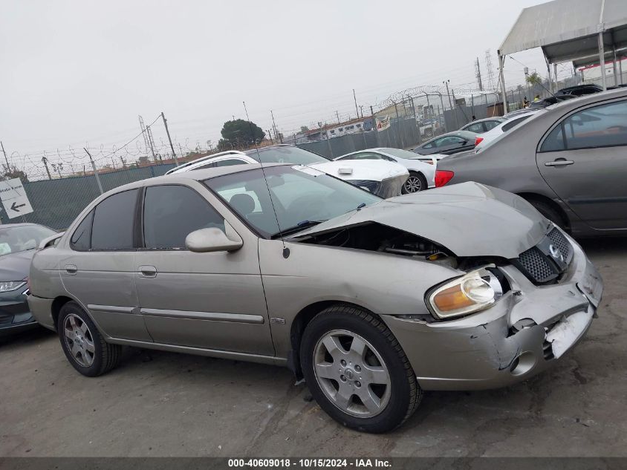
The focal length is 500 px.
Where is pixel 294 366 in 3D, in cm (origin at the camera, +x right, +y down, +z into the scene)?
(-11, 78, 298)

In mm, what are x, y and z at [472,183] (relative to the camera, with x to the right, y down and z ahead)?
(1148, -371, 3642)

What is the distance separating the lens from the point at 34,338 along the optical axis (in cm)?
618

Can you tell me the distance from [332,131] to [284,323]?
25.3m

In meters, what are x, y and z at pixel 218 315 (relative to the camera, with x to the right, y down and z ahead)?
(-0.61, 0.52, 3.24)

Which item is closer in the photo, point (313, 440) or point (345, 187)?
point (313, 440)

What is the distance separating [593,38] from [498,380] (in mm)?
21035

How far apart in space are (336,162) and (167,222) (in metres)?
4.73

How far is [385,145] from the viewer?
26440 mm

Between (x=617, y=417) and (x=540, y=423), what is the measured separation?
1.19 feet

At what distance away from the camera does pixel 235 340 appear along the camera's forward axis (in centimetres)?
324

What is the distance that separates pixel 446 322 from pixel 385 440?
2.52ft

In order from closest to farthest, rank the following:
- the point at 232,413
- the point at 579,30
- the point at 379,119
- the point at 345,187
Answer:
the point at 232,413 → the point at 345,187 → the point at 579,30 → the point at 379,119

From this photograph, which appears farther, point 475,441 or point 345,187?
point 345,187

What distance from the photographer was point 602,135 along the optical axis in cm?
463

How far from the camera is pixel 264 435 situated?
296 centimetres

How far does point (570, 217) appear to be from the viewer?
4.75 meters

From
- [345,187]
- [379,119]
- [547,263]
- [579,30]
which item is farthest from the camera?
[379,119]

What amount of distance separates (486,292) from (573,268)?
2.70 ft

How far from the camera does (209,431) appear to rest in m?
3.13

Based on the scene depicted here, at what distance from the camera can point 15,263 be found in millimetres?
6274

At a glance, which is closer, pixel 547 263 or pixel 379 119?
pixel 547 263

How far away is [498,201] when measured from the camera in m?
3.16
